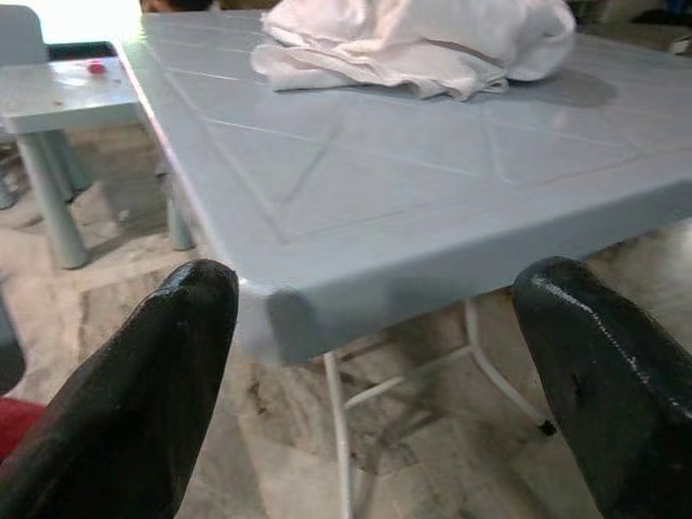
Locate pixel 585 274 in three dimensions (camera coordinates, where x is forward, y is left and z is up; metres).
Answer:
(0.086, -0.046, -0.003)

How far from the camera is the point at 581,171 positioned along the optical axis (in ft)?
0.916

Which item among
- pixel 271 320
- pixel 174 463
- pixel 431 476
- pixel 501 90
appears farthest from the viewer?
pixel 431 476

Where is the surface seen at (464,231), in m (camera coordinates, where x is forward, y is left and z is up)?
(0.214, -0.055, 0.012)

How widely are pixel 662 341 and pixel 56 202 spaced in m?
1.416

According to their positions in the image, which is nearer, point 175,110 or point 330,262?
point 330,262

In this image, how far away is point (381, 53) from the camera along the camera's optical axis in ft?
1.237

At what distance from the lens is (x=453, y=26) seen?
0.341 meters

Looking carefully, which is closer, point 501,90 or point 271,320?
point 271,320

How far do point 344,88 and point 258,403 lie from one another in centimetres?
77.3

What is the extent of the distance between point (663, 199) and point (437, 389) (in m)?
0.813

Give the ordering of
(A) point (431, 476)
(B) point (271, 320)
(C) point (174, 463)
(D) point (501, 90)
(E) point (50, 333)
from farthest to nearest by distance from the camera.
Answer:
(E) point (50, 333) > (A) point (431, 476) > (D) point (501, 90) > (B) point (271, 320) > (C) point (174, 463)

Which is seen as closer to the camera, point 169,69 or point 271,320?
point 271,320

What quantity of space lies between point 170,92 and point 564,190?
314 millimetres

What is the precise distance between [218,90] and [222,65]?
95 mm

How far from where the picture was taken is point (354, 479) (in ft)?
2.819

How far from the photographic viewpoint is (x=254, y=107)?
0.347 m

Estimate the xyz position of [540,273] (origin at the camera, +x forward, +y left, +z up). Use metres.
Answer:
(0.093, -0.040, -0.003)

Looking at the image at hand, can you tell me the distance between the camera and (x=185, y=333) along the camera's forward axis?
2.84 inches

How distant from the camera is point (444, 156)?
0.286m

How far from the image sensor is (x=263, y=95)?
1.222 ft

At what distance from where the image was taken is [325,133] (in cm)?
30.7

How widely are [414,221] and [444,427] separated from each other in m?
0.837
